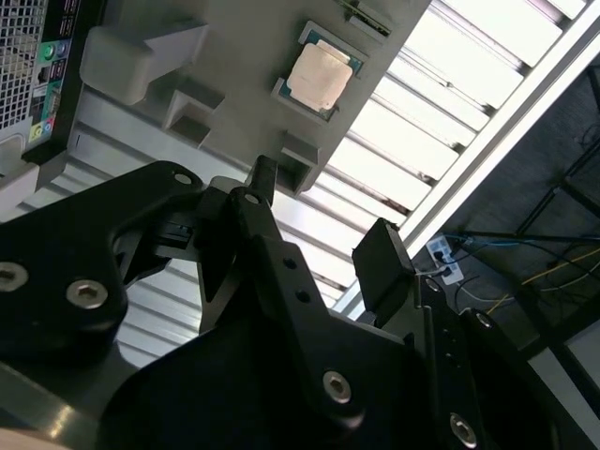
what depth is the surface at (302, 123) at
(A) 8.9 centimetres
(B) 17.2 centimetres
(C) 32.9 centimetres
(C) 32.9 centimetres
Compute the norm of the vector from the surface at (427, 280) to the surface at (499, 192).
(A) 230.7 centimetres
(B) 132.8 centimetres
(B) 132.8 centimetres
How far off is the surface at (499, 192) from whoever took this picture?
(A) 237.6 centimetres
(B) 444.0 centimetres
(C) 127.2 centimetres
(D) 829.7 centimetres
(C) 127.2 centimetres
